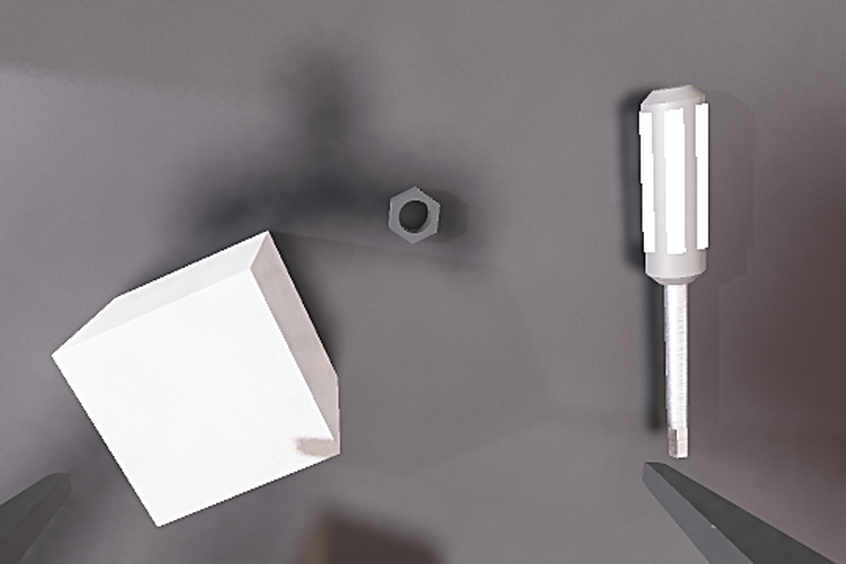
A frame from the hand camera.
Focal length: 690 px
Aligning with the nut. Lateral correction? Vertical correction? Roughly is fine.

Right: 2 cm; up: 4 cm.

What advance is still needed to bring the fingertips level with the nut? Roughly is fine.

7 cm.

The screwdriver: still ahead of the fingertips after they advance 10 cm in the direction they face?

No.

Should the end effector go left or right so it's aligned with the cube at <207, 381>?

Left.

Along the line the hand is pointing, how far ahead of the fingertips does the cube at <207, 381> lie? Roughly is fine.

3 cm.

